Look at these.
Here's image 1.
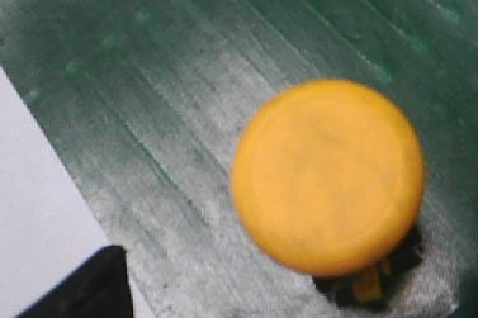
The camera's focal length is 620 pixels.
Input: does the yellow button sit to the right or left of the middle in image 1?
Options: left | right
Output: right
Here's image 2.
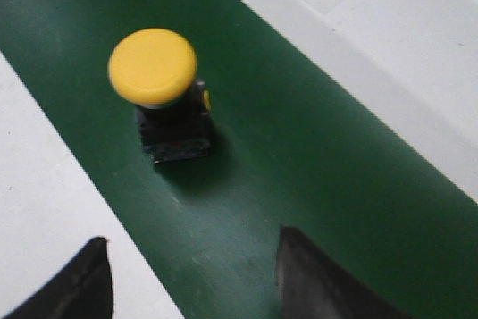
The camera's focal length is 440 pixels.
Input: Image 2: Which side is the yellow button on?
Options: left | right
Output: left
